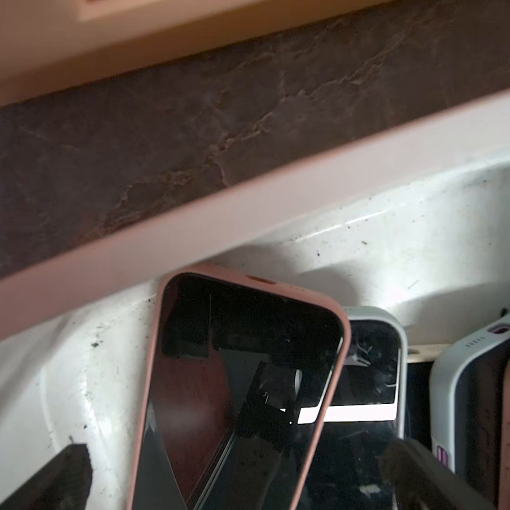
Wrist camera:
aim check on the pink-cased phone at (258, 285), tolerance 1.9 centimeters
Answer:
No
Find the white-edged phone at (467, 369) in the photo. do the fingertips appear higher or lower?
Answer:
Lower
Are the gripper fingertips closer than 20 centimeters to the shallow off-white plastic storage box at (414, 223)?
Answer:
Yes
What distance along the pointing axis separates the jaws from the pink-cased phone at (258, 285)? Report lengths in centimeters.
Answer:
Approx. 4.0 centimeters
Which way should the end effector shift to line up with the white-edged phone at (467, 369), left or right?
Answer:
Right
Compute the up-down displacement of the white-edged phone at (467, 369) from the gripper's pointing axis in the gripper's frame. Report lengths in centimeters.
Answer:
0.2 centimeters up
